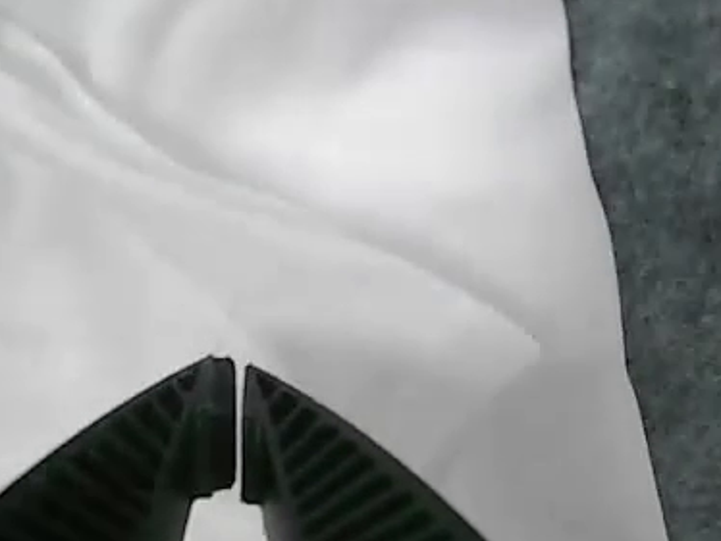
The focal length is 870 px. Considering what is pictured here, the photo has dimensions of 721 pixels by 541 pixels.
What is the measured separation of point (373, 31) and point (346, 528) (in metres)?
0.089

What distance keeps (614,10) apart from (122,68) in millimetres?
87

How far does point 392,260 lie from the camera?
0.154 metres

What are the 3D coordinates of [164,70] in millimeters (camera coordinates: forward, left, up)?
(143, 33, 34)

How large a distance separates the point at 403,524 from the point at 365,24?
89 millimetres

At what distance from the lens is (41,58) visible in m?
0.138

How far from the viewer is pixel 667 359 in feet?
0.602

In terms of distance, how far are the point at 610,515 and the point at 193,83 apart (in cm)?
12.6

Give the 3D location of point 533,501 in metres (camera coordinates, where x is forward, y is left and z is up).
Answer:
(0.186, -0.036, -0.048)

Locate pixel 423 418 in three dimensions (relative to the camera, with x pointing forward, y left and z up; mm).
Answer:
(162, -11, -27)

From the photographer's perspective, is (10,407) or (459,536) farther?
(10,407)

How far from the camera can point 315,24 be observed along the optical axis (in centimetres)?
14.9

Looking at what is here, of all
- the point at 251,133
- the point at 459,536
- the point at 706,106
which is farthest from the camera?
the point at 706,106

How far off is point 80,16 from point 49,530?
8.7 cm

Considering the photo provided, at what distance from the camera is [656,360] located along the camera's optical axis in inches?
7.21

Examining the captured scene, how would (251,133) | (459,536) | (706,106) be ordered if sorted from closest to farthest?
(459,536), (251,133), (706,106)

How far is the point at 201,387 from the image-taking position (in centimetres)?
12.4

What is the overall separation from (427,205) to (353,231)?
0.046 feet

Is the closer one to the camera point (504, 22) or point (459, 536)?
point (459, 536)

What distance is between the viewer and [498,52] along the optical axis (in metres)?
0.157

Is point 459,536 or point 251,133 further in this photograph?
point 251,133

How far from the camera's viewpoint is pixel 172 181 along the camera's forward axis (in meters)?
0.143

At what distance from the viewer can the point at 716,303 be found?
0.181m
